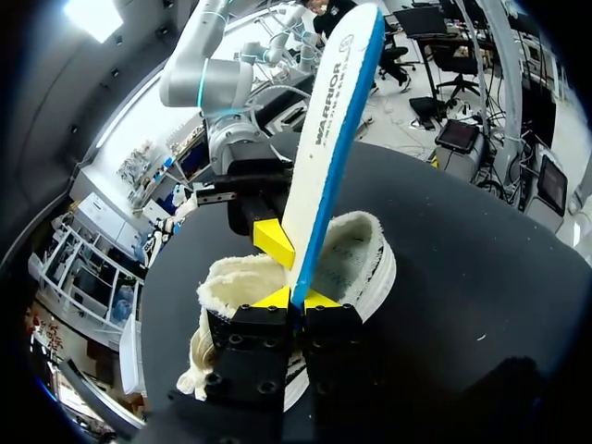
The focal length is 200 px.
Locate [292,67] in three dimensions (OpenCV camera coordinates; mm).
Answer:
(-49, -1413, 1436)

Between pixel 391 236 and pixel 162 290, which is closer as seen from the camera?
pixel 391 236

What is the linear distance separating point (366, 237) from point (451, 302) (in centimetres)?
9.6

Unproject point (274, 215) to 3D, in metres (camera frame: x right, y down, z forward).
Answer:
(-0.020, -0.001, 0.163)

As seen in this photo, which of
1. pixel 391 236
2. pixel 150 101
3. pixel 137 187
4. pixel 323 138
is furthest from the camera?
pixel 137 187

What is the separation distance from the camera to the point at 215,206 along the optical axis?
46.1cm

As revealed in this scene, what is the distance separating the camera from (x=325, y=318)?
0.08 m

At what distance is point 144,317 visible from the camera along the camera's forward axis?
14.26 inches

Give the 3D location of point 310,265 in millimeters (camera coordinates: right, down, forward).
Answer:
(6, 24, 96)

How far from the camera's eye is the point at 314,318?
80mm

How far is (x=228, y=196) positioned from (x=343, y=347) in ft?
0.57

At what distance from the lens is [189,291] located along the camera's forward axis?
0.31 m

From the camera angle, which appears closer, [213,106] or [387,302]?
[387,302]

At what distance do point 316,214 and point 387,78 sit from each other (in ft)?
11.44

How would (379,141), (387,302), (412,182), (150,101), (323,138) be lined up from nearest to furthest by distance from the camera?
(323,138) < (387,302) < (412,182) < (379,141) < (150,101)

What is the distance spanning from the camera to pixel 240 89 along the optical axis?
24.7 cm

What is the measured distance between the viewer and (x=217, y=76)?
21.7 centimetres

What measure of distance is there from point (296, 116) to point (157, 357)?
2.23m

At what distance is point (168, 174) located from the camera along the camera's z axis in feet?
11.07

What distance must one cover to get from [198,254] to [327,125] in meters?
0.38

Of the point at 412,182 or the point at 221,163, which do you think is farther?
the point at 221,163

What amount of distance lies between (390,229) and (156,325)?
496 mm

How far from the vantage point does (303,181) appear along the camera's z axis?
11.3 cm
